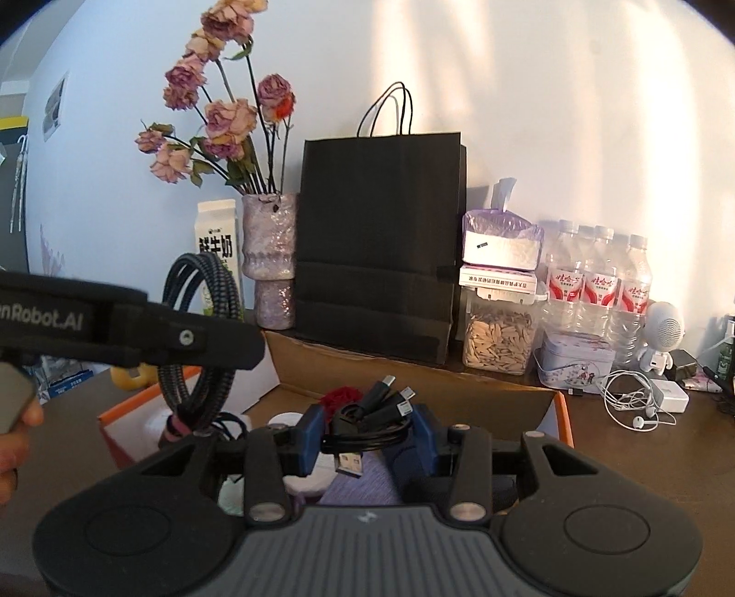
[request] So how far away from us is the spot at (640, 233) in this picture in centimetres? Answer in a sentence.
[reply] The depth is 42.0cm.
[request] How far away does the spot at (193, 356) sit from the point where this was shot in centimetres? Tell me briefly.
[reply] 10.4cm.
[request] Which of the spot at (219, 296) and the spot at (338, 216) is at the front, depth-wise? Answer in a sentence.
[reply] That would be the spot at (219, 296).
